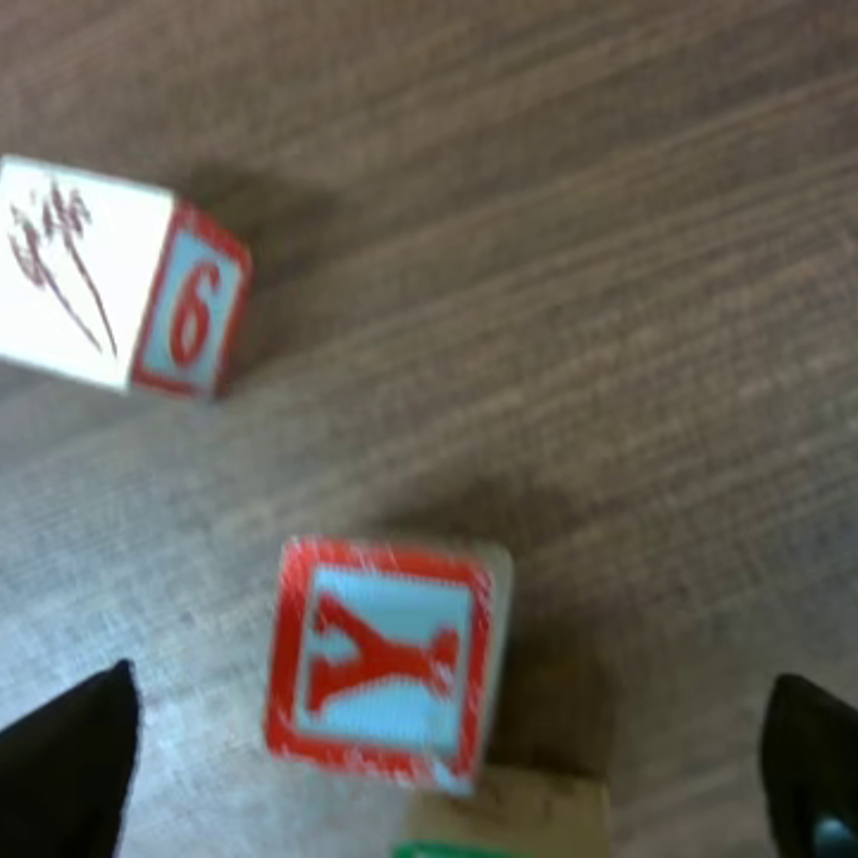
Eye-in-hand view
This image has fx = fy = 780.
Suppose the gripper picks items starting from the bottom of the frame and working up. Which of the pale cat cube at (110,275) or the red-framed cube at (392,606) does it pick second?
The pale cat cube.
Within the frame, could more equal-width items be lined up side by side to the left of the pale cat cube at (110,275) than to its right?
No.
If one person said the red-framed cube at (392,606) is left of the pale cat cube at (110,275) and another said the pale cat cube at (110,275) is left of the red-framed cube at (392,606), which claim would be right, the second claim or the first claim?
The second claim.
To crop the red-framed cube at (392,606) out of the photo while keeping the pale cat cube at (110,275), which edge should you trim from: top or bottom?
Bottom.
